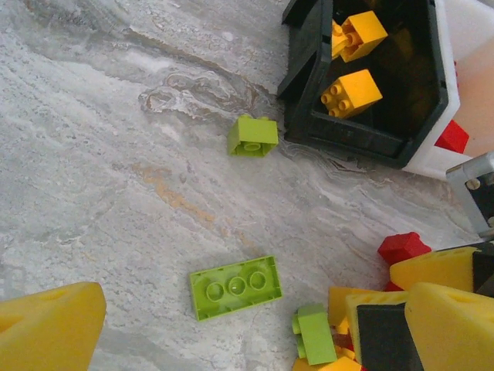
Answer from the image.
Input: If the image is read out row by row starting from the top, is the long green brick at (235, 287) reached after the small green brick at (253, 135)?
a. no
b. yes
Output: b
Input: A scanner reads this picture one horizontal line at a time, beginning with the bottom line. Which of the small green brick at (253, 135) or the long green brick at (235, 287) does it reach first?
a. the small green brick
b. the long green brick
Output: b
